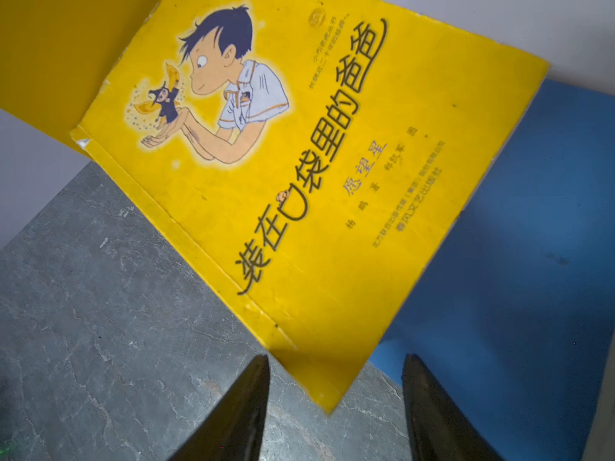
<question>Which sits in front relative to the camera, pixel x=481, y=339 or pixel x=464, y=80?</question>
<answer>Pixel x=464, y=80</answer>
<question>Pixel x=553, y=403 from pixel x=311, y=87, distance?</question>
<answer>~169 millimeters</answer>
<question>how far away is pixel x=362, y=441 from the camera in this shot</question>
<answer>~242 millimeters</answer>
<question>From where this photo was taken, how far away is pixel x=553, y=403?</question>
<answer>~105 millimeters</answer>
<question>I want to know how far pixel x=311, y=87 is from the camera.</question>
<answer>~113 millimeters</answer>
<question>Which one is more in the foreground, pixel x=187, y=362 or pixel x=150, y=152?</question>
<answer>Pixel x=150, y=152</answer>
